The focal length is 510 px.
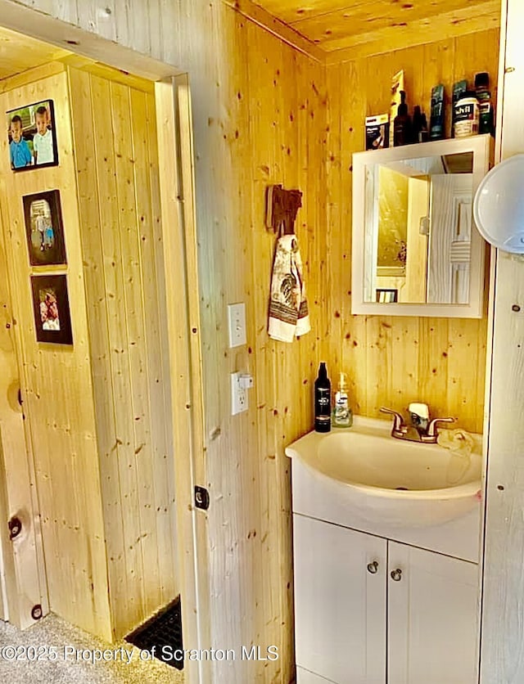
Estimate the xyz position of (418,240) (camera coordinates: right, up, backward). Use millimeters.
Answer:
(534, 344, -1730)

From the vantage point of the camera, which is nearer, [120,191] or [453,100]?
[453,100]

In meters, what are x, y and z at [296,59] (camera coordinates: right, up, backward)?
(0.12, 0.97, -1.74)

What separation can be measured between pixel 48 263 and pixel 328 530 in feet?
4.77

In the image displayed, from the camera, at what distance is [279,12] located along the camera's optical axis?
5.08 ft

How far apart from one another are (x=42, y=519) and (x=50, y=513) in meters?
0.08

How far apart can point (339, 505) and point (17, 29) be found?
4.92ft

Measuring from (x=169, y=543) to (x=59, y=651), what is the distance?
0.60 metres

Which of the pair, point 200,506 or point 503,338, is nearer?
point 503,338

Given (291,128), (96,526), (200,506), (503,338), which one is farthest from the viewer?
(96,526)

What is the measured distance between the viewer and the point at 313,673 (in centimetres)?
181

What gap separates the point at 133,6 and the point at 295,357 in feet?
3.82

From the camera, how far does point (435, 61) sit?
1.72m

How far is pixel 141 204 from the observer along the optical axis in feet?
7.02

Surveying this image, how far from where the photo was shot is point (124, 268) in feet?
6.82

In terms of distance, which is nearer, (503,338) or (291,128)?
(503,338)

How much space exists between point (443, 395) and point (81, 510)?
5.03 ft

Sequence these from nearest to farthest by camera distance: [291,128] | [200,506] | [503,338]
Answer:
[503,338] < [200,506] < [291,128]

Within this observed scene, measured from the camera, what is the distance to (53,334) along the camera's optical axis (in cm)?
206

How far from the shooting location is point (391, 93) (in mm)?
1790

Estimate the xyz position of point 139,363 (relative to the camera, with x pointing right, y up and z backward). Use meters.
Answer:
(-0.52, -0.09, -2.17)

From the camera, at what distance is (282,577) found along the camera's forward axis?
185 centimetres

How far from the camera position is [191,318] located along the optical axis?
54.7 inches
